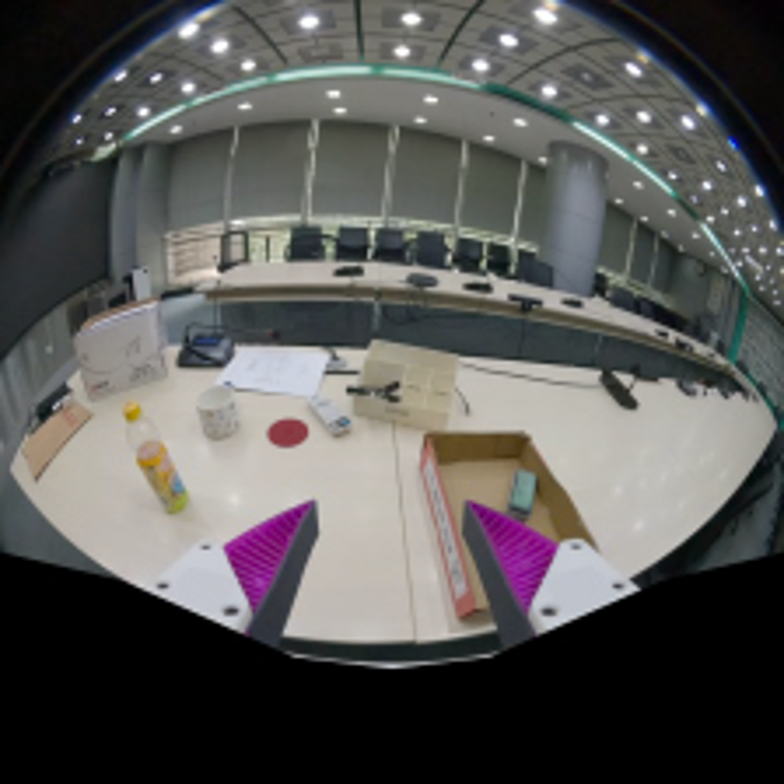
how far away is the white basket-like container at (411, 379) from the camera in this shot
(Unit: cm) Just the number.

73.0

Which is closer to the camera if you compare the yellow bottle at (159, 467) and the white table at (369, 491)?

yellow bottle

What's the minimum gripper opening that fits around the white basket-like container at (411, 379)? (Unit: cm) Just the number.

23.6

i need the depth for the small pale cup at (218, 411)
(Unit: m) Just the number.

0.544

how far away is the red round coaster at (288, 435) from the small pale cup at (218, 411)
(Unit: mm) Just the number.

158

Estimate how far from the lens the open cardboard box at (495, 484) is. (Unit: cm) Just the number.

54.6

